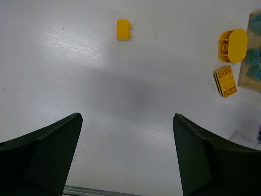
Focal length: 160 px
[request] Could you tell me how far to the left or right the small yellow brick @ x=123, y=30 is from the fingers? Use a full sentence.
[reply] Seen from the wrist camera, the small yellow brick @ x=123, y=30 is offset from the fingertips by 0.7 centimeters left.
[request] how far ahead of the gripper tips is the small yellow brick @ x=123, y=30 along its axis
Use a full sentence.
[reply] The along-axis distance from the fingertips to the small yellow brick @ x=123, y=30 works out to 18.4 centimeters.
